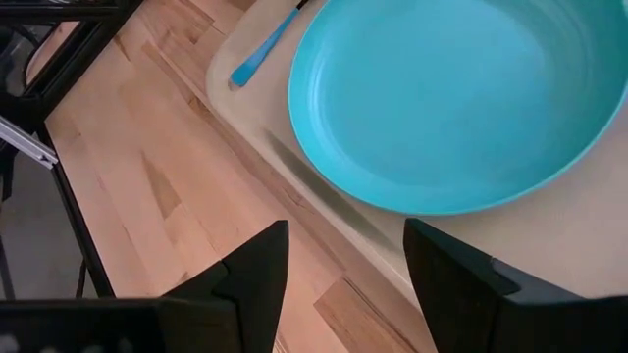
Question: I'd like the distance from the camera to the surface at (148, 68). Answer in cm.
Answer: About 47.3cm.

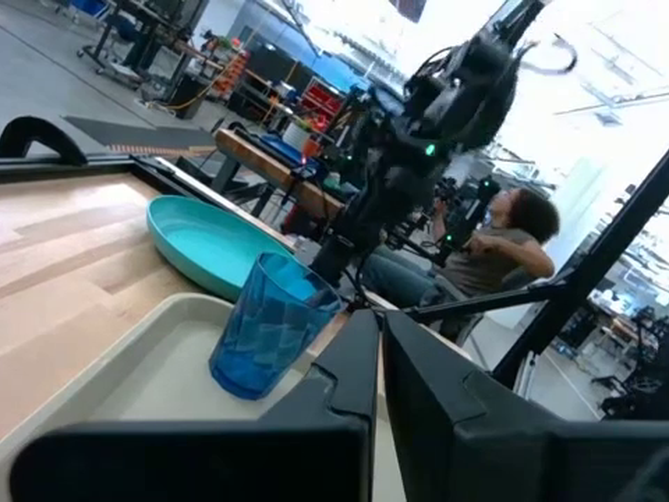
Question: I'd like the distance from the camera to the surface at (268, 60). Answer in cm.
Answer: About 487.7cm.

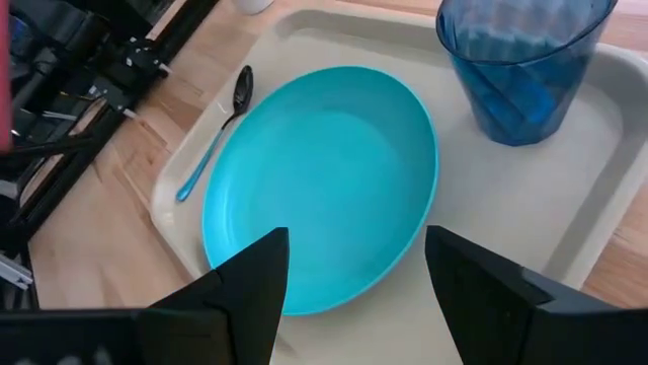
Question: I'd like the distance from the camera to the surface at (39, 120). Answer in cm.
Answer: About 84.9cm.

